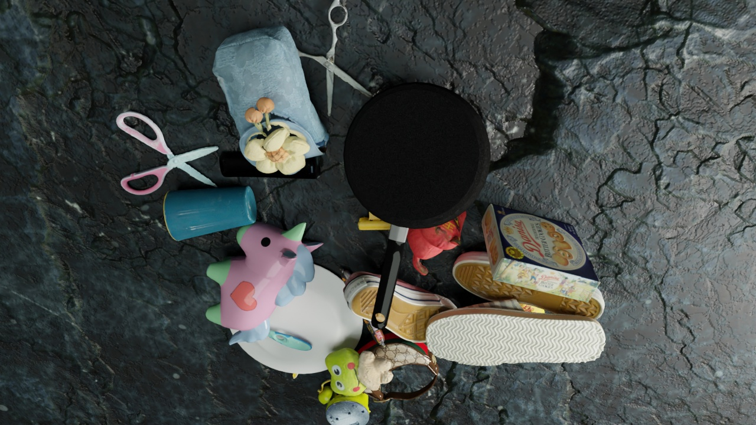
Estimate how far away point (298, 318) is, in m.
0.943
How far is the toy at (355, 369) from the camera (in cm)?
92.4
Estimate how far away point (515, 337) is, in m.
0.831
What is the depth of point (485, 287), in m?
0.828
